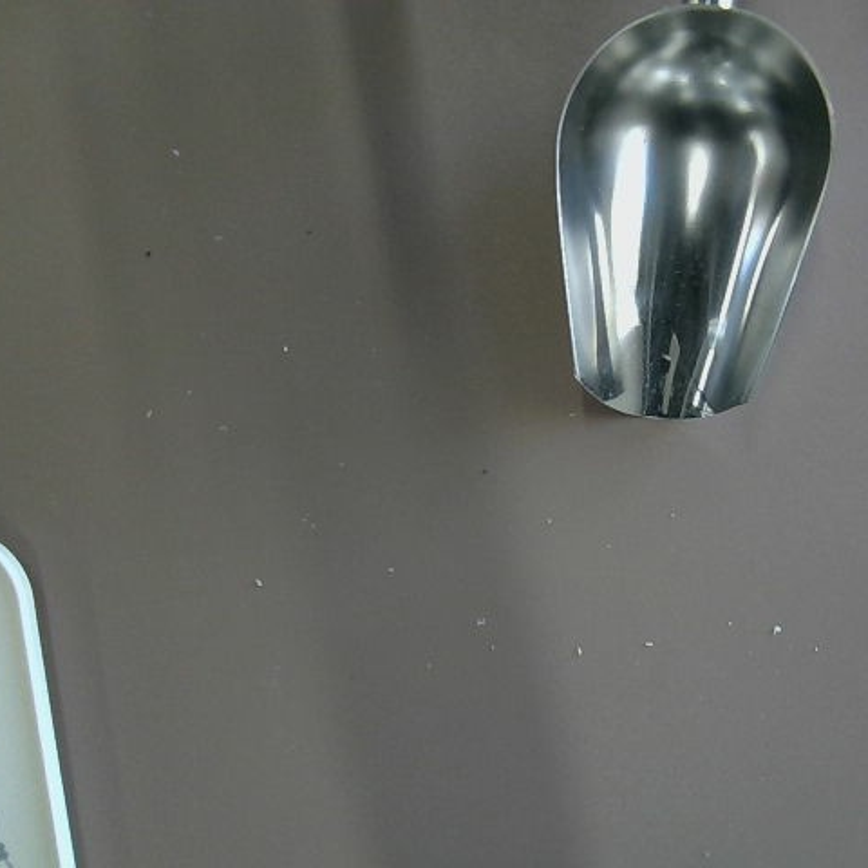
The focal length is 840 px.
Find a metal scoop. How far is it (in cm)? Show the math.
Location: (691, 208)
Endpoints: (557, 204), (814, 218)
Size in pixels = √((814 - 557)² + (218 - 204)²) = 257 px
Real size ≈ 9.3 cm
Depth = focal length · real size / size in pixels = 840 · 9.3 / 257 = 30.4 cm
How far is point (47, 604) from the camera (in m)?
0.360
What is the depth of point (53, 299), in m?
0.353
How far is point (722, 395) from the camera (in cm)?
31.8
